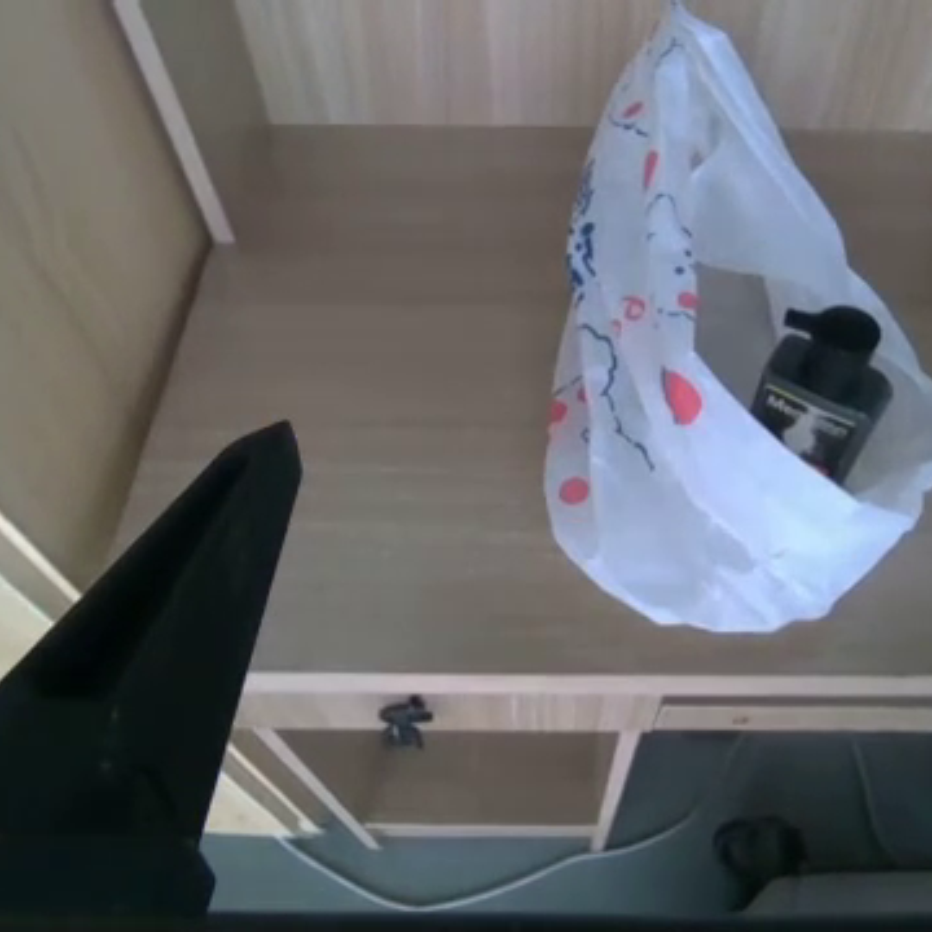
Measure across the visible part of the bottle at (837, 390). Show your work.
Physical size ≈ 6.1 cm
Edge pixels: (772, 357), (881, 412)
Size in pixels = sqrt((881 - 772)^2 + (412 - 357)^2) = 122 px
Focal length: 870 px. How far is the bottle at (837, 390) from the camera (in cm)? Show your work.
Depth = focal length * physical size / size in pixels = 870 * 6.1 / 122 = 43.5 cm
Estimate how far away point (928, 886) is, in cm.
105.7
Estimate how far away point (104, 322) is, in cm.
52.6
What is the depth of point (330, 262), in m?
0.636
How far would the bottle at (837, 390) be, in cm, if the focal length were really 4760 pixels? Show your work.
Depth = focal length * physical size / size in pixels = 4760 * 6.1 / 122 = 238.0 cm
